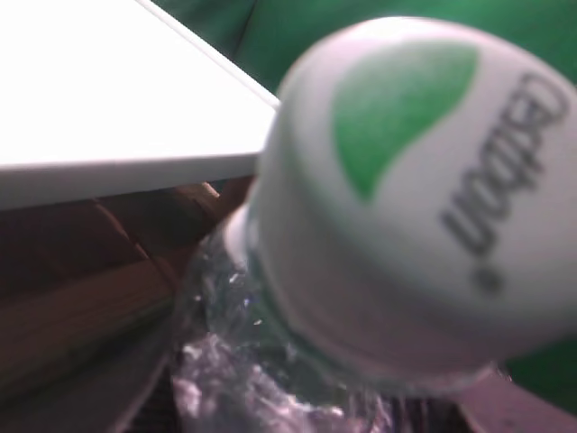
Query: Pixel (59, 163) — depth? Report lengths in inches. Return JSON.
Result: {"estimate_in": 5.4}
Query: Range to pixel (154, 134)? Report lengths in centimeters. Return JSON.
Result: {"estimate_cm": 19.3}
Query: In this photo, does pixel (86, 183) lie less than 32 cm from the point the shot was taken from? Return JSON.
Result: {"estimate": true}
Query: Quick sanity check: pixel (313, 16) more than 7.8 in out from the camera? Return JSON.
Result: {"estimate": true}
